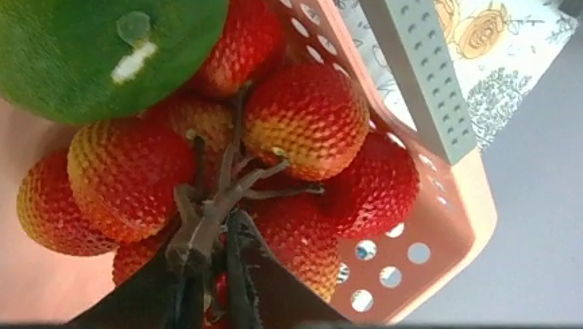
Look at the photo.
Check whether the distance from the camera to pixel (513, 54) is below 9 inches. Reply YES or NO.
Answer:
NO.
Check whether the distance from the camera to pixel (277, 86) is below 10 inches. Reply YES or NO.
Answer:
YES.
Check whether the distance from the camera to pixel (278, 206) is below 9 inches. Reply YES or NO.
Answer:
YES.
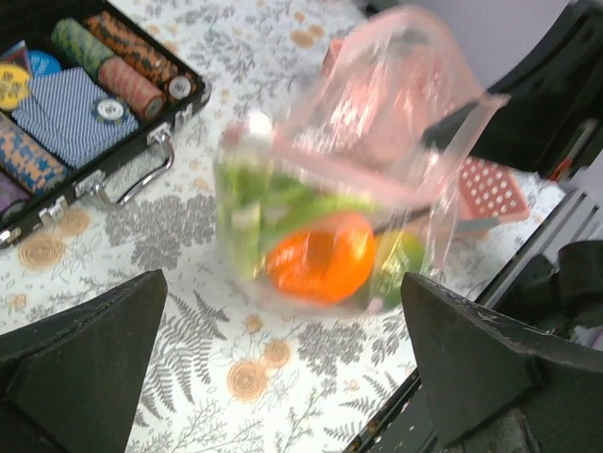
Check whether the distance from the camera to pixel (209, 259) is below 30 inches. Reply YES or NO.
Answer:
YES.
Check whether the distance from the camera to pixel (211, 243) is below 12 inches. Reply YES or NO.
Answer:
NO.
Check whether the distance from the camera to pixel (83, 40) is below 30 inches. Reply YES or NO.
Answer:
YES.
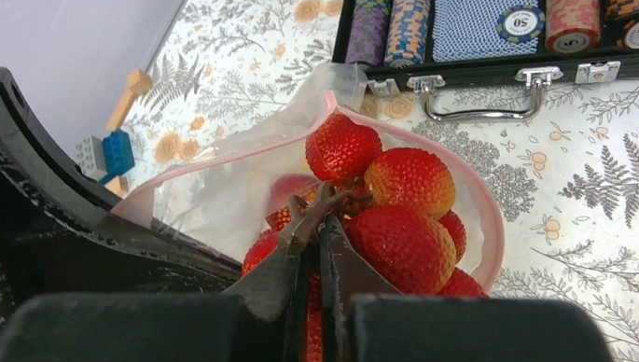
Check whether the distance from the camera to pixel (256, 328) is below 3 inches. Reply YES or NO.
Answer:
YES.
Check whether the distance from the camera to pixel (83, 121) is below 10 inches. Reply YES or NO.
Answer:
NO.
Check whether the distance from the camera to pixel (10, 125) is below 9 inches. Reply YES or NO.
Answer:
YES.
